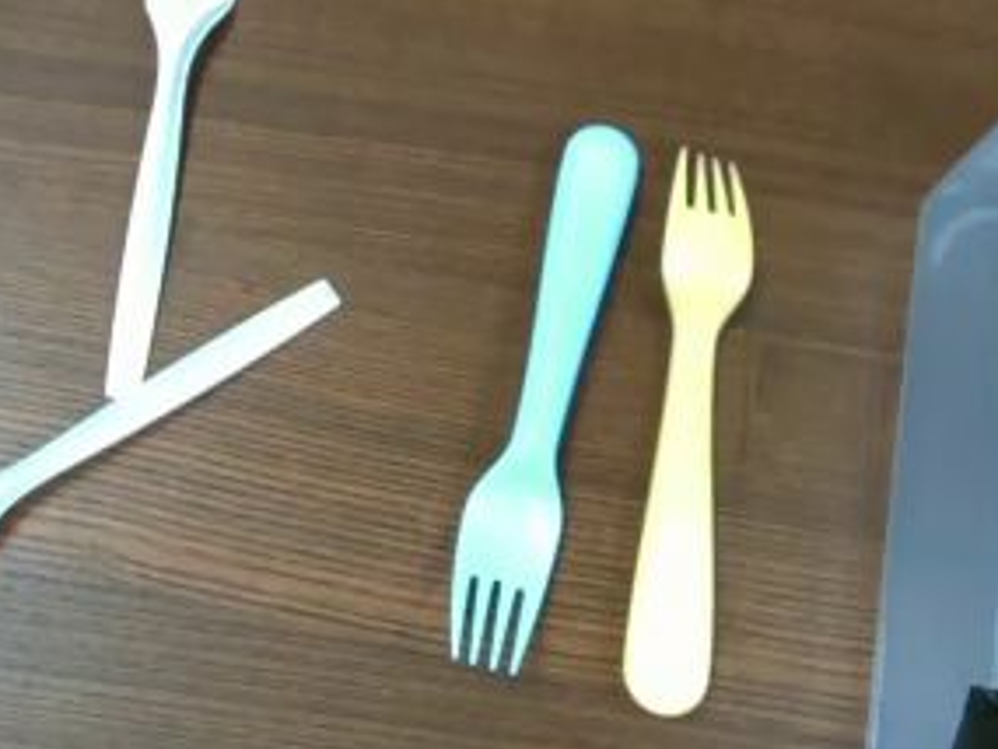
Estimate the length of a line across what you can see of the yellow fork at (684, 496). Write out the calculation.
Real size: about 15.7 cm
Endpoints: (663, 715), (717, 161)
Apparent size = sqrt((717 - 663)^2 + (715 - 161)^2) = 557 px
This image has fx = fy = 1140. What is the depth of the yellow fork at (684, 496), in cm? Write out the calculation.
Depth = focal length * real size / apparent size = 1140 * 15.7 / 557 = 32.1 cm
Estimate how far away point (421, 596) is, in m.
0.29
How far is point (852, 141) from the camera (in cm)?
34.5
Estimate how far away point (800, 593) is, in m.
0.30
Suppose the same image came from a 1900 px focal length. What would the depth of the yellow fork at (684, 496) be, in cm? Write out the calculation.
Depth = focal length * real size / apparent size = 1900 * 15.7 / 557 = 53.6 cm
